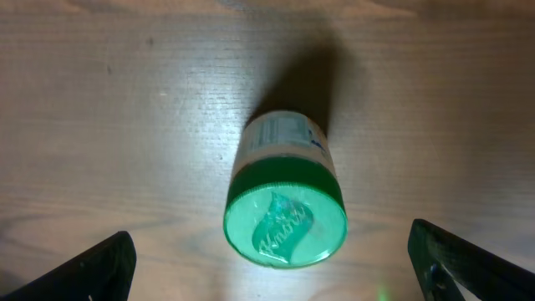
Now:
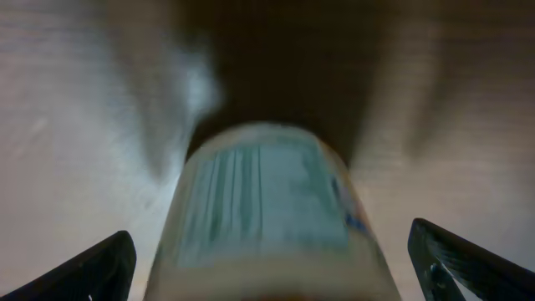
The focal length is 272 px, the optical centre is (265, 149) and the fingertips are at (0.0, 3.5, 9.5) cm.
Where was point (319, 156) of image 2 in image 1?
[305, 122]
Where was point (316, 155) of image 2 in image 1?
[304, 122]
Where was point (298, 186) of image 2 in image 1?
[292, 130]
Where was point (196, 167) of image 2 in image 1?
[251, 128]
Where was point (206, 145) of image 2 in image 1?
[255, 120]
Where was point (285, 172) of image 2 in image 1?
[290, 128]
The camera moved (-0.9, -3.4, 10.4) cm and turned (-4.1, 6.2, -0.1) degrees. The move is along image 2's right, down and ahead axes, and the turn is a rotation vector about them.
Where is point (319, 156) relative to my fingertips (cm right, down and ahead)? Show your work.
Same point in image 1: (305, 122)
Lens distortion: small
Corrected for the turn = (305, 122) rotated by (4.1, -6.2, 0.1) degrees = (276, 103)
Disparity in y = 103 - 156 = -53 px
Pixels from centre = 103 - 149 = -46 px
Depth = (focal length * move down - pixels from centre * move ahead) / disparity = (272 * (-3.4) - (-46) * 10.4) / (-53) = (-924.8 - (-478.4)) / (-53) = -446.4 / (-53) = 8.4 cm
Right of the camera = (x - centre x) * depth / focal length = (319 - 265) * 8.4 / 272 = 1.7 cm
Down from the camera = (y - centre y) * depth / focal length = (156 - 149) * 8.4 / 272 = 0.2 cm
From the fingertips = (right, down, depth) - fingertips = (1.7, 0.2, 8.4) - (0.0, 3.5, 9.5) = (1.7, -3.3, -1.1) cm
Between the fingers? no
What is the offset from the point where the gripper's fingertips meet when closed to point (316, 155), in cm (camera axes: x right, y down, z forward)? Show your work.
Same point in image 1: (304, 122)
Lens distortion: small
Corrected for the turn = (304, 122) rotated by (4.1, -6.2, 0.1) degrees = (275, 103)
Disparity in y = 103 - 155 = -52 px
Pixels from centre = 103 - 149 = -46 px
Depth = (focal length * move down - pixels from centre * move ahead) / disparity = (272 * (-3.4) - (-46) * 10.4) / (-52) = (-924.8 - (-478.4)) / (-52) = -446.4 / (-52) = 8.6 cm
Right of the camera = (x - centre x) * depth / focal length = (316 - 265) * 8.6 / 272 = 1.6 cm
Down from the camera = (y - centre y) * depth / focal length = (155 - 149) * 8.6 / 272 = 0.2 cm
From the fingertips = (right, down, depth) - fingertips = (1.6, 0.2, 8.6) - (0.0, 3.5, 9.5) = (1.6, -3.3, -0.9) cm
Between the fingers? no
